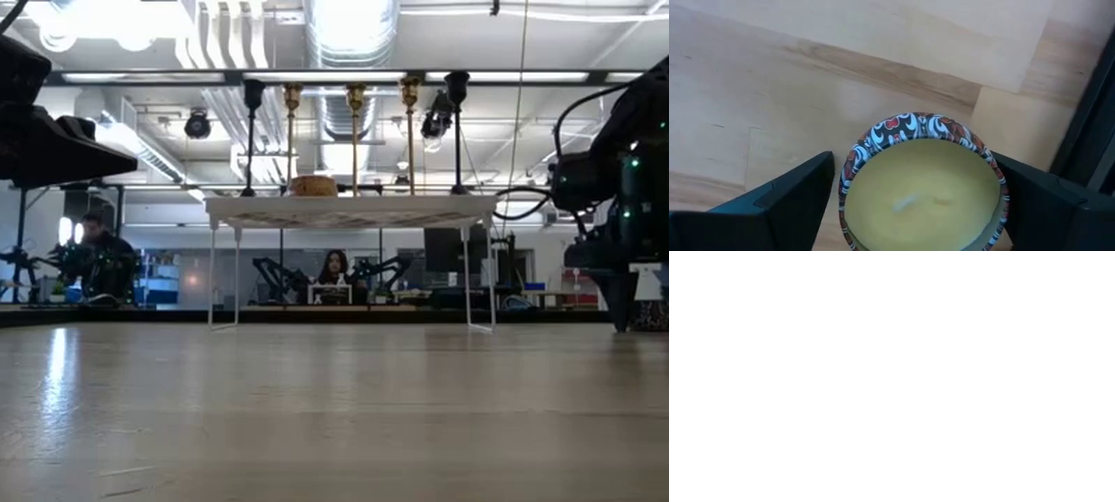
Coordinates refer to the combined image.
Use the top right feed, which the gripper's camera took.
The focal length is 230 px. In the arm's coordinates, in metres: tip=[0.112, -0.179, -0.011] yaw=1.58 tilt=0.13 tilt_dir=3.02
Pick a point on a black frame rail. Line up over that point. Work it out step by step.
Black frame rail: pixel (1094, 133)
Where the gripper would land: (913, 164)
Gap right in the picture ≈ 0.076 m
Gap up in the picture ≈ 0.018 m
Picture right, in the arm's axes = (cos(yaw), sin(yaw)) = (cos(1.58), sin(1.58)) = (-0.009, 1.000)
Picture up, in the arm's axes = (-sin(yaw), cos(yaw)) = (-1.000, -0.009)
Move = gap right * picture right + gap up * picture up = 0.076 * (-0.009, 1.000) + 0.018 * (-1.000, -0.009) = (-0.019, 0.076) m
Target = tip + move = (0.112, -0.179) + (-0.019, 0.076) = (0.093, -0.103) m
Length of the move = sqrt((-0.019)^2 + 0.076^2) = 0.078 m
Already lined up (within 0.02 m)? 0.078 >= 0.02, so no
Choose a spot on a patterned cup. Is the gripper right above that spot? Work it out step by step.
Patterned cup: pixel (923, 184)
Where the gripper would land: (913, 164)
Gap right in the picture ≈ 0.000 m
Gap up in the picture ≈ 0.005 m (as if seen from straight overhead; perspective puts the point's pixel below the landing spot)
Picture right, in the arm's axes = (cos(yaw), sin(yaw)) = (cos(1.58), sin(1.58)) = (-0.009, 1.000)
Picture up, in the arm's axes = (-sin(yaw), cos(yaw)) = (-1.000, -0.009)
Move = gap right * picture right + gap up * picture up = 0.000 * (-0.009, 1.000) + 0.005 * (-1.000, -0.009) = (-0.005, 0.000) m
Target = tip + move = (0.112, -0.179) + (-0.005, 0.000) = (0.107, -0.179) m
Length of the move = sqrt((-0.005)^2 + 0.000^2) = 0.005 m
Lined up (within 0.02 m)? 0.005 < 0.02, so yes
